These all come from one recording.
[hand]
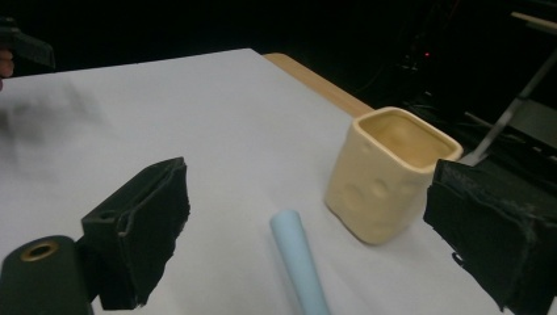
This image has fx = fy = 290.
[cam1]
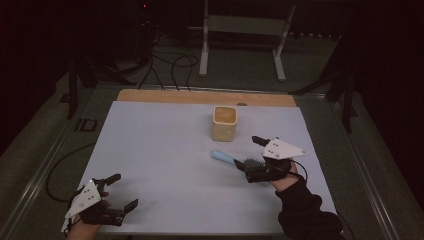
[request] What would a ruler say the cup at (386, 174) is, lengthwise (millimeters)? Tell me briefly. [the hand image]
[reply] I'd say 131 mm.
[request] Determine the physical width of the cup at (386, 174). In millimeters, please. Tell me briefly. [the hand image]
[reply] About 79 mm.
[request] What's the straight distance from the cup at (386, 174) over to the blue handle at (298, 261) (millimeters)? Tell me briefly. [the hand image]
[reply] Straight line: 108 mm.
